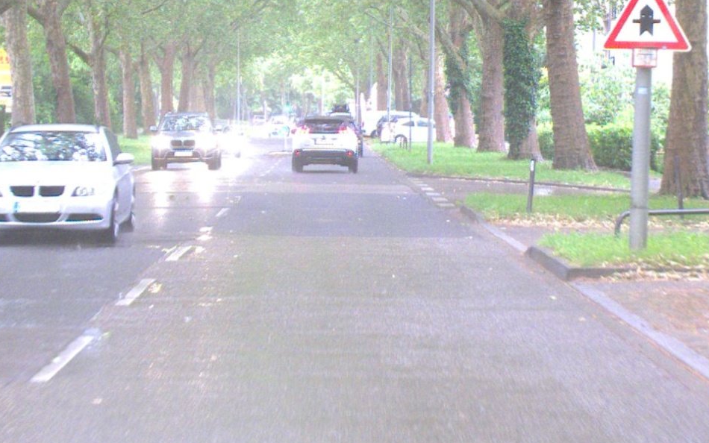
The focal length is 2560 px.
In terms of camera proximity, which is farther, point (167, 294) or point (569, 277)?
point (569, 277)

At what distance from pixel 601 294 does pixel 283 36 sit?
4.51m

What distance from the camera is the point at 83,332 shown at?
57.3 ft

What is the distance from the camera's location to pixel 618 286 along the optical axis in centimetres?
2228

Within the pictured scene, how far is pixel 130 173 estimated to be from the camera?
30.9 m

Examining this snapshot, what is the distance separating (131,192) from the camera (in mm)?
30840

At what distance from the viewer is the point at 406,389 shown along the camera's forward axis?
14.0 meters

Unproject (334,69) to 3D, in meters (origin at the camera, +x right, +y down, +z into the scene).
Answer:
(-0.19, -1.43, 24.24)

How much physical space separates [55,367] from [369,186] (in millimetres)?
9739

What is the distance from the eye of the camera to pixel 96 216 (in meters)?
30.6

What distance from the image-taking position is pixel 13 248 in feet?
90.9

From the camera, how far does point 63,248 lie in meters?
27.8

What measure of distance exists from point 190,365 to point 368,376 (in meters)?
1.06

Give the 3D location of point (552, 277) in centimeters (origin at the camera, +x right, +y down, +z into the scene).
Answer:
(187, 52, 2406)

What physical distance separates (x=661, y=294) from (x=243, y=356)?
598 cm

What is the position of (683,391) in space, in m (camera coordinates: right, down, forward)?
(1.84, 0.94, 14.29)

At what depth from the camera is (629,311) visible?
64.9 feet

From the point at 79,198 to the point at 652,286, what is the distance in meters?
10.3

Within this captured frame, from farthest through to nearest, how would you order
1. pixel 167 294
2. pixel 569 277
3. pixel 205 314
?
pixel 569 277 > pixel 167 294 > pixel 205 314

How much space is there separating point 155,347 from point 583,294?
245 inches

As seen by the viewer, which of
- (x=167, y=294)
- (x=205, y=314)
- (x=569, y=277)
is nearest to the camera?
(x=205, y=314)

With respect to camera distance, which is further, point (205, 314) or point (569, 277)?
point (569, 277)
